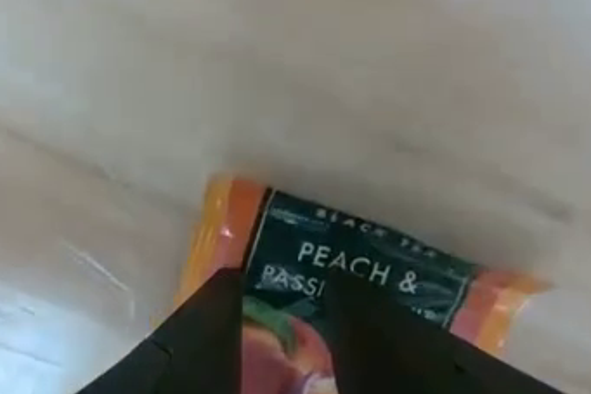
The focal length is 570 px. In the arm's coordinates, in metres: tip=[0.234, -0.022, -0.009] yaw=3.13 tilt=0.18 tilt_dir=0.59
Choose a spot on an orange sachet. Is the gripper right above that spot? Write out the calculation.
Orange sachet: at (269, 368)
Where the gripper would land: (286, 287)
Gap right in the picture ≈ -0.003 m
Gap up in the picture ≈ -0.015 m
Picture right, in the arm's axes = (cos(yaw), sin(yaw)) = (cos(3.13), sin(3.13)) = (-1.000, 0.012)
Picture up, in the arm's axes = (-sin(yaw), cos(yaw)) = (-0.012, -1.000)
Move = gap right × picture right + gap up × picture up = -0.003 × (-1.000, 0.012) + (-0.015) × (-0.012, -1.000) = (0.003, 0.015) m
New position = tip + move = (0.234, -0.022) + (0.003, 0.015) = (0.237, -0.007) m
Length of the move = √(0.003² + 0.015²) = 0.015 m
Lined up (within 0.02 m)? 0.015 < 0.02, so yes
